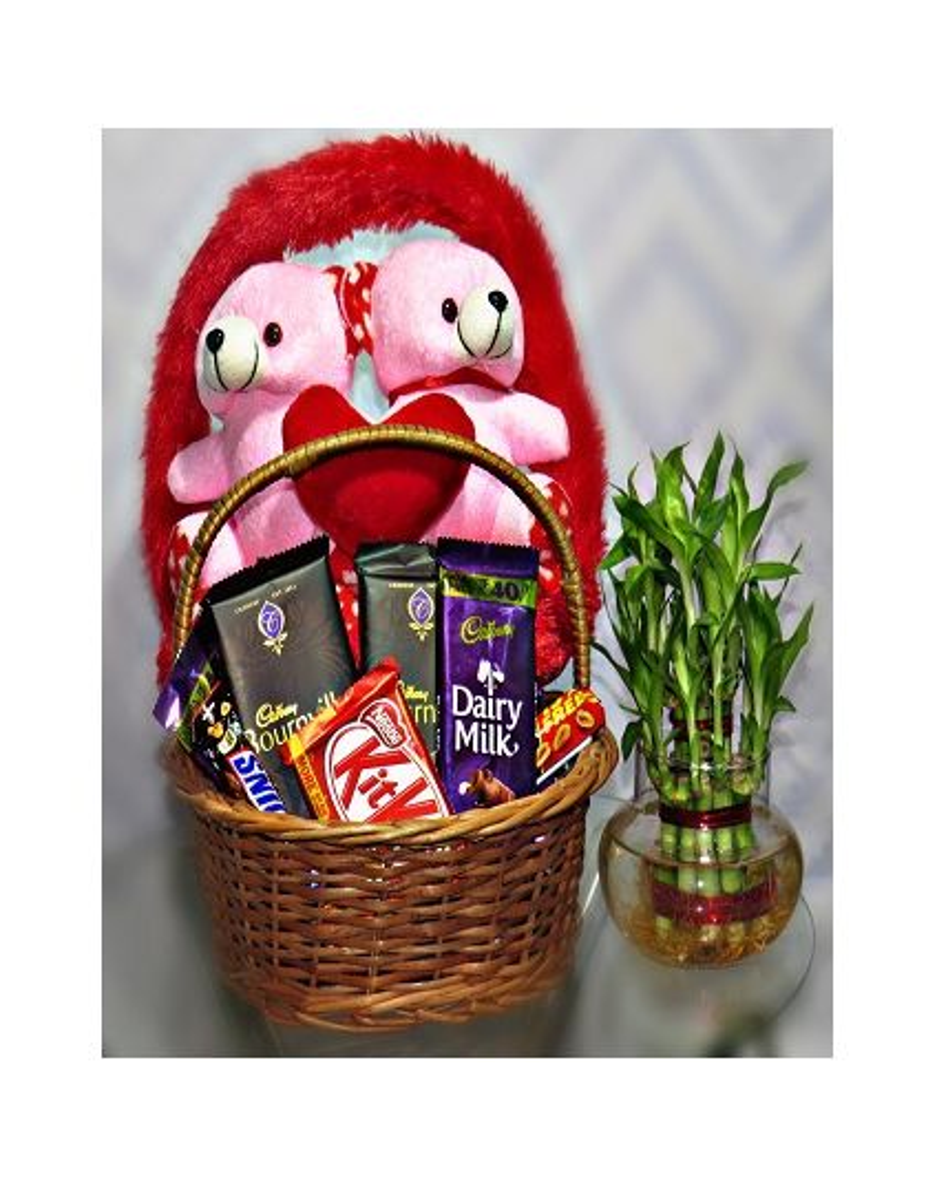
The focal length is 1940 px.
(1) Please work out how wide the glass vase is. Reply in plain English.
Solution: Something like 11.6 cm.
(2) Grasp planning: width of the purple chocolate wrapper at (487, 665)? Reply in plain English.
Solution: Around 5.1 cm across.
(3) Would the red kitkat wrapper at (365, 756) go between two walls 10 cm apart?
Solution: Yep
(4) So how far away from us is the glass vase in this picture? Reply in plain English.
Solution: The depth is 110.0 cm.
